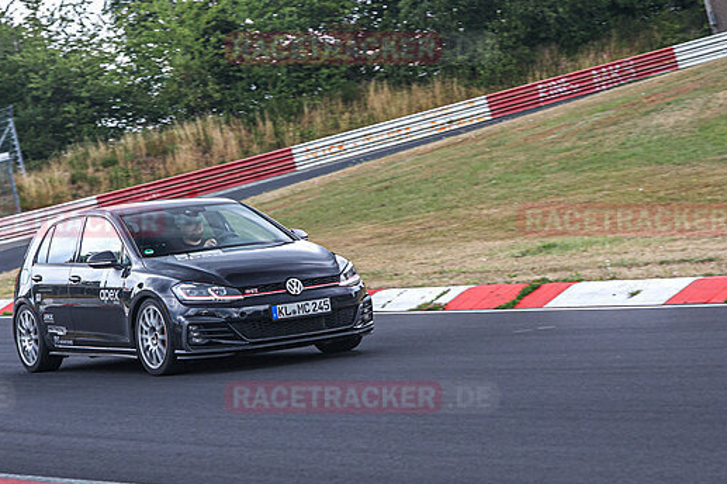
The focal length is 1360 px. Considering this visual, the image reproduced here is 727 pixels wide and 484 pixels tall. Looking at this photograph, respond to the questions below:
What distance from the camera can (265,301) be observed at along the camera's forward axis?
1144 centimetres

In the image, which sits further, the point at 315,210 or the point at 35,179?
the point at 35,179

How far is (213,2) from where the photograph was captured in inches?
2283

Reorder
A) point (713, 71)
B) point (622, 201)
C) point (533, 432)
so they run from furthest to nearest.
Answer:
1. point (713, 71)
2. point (622, 201)
3. point (533, 432)

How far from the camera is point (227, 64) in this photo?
56140 mm

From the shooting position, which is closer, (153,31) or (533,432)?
(533,432)

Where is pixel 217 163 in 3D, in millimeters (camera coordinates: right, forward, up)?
(-5094, 47532, 2718)

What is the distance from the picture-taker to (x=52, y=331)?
13244 mm

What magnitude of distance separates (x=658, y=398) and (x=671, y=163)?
61.8 feet

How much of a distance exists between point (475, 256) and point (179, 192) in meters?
24.6

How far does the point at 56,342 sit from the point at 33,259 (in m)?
1.16

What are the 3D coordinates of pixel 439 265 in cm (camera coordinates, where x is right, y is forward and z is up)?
(107, 1925, -33)

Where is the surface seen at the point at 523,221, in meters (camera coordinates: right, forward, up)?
(2.75, 23.39, 0.35)

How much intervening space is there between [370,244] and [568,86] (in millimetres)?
26762

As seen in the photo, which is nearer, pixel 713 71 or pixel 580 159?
pixel 580 159

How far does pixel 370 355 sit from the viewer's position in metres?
11.8

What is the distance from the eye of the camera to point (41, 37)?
58033mm

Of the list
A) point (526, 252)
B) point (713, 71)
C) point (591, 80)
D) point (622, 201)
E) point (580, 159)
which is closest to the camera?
point (526, 252)

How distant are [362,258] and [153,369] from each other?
10236 mm

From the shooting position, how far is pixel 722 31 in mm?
52919

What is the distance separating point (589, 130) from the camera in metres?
33.7

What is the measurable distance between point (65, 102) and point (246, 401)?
4805cm

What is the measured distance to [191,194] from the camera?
140 ft
